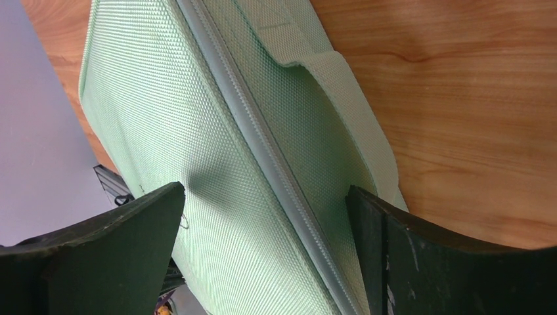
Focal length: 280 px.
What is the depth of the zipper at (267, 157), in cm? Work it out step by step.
Real size ≈ 1.1 cm
Edges: (258, 162), (280, 151)
Apparent size = √((280 − 258)² + (162 − 151)²) = 25 px
Distance from the camera = focal length × real size / apparent size = 280 × 1.1 / 25 = 12.3 cm
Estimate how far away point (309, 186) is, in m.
0.128
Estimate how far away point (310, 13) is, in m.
0.167
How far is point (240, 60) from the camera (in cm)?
12.0
